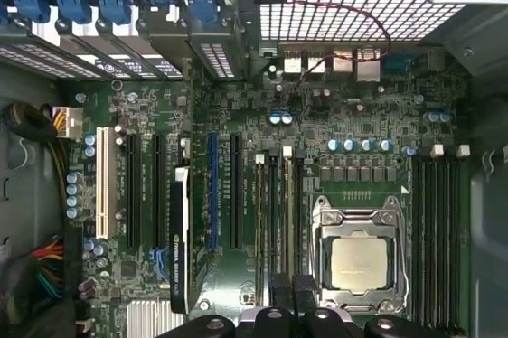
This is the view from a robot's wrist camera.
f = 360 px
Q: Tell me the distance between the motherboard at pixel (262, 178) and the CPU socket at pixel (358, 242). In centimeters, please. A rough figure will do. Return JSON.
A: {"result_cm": 9}
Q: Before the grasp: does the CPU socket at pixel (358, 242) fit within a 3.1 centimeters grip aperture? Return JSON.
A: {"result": false}
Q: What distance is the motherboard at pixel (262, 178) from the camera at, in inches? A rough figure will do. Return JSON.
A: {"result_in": 11}
